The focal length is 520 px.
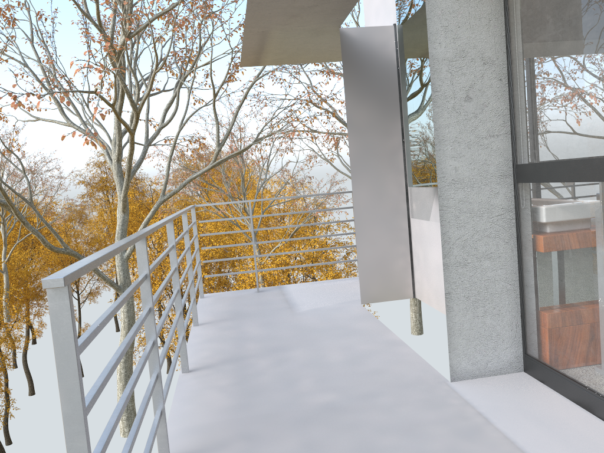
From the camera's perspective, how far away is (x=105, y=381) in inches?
51.1

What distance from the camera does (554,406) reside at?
2.33 meters

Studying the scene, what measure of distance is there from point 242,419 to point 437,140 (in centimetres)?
164

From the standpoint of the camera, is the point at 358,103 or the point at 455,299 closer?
the point at 455,299

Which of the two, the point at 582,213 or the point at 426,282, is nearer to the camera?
the point at 582,213

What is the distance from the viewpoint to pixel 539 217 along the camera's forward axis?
2.51 metres

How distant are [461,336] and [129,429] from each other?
1543 centimetres

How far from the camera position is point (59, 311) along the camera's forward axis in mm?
1048

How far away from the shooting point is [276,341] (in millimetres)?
3639

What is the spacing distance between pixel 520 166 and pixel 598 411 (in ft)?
3.78

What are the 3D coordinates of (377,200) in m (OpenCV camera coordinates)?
(0.64, -0.17, 4.43)

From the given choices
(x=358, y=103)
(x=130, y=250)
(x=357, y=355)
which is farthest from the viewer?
(x=130, y=250)

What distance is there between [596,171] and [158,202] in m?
14.6

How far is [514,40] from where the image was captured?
12.0ft

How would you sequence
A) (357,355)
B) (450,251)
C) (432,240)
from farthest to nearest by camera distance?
(432,240) > (357,355) > (450,251)

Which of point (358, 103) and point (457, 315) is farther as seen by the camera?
point (358, 103)

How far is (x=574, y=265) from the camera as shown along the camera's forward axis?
83.9 inches

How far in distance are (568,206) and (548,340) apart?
644 millimetres

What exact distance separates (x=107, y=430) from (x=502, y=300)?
206cm

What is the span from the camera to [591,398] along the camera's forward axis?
222cm

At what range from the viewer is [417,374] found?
2.83m

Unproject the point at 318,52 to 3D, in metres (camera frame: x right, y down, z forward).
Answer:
(0.16, -1.63, 5.05)

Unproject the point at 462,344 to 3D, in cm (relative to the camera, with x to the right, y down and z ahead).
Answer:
(82, 63, 268)
